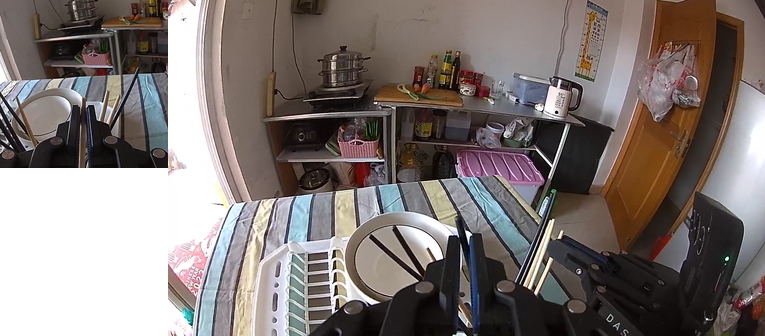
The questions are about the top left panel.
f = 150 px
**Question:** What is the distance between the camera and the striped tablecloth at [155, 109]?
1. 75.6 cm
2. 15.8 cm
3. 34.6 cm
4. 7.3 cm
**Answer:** 3

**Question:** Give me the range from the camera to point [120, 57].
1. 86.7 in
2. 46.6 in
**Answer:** 2

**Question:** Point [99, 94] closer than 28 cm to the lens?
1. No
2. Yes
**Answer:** 1

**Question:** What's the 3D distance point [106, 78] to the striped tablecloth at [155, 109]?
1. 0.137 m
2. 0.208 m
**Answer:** 2

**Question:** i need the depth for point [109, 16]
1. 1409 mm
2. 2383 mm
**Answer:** 1

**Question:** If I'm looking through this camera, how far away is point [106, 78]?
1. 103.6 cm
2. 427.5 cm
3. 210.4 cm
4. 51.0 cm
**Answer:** 4

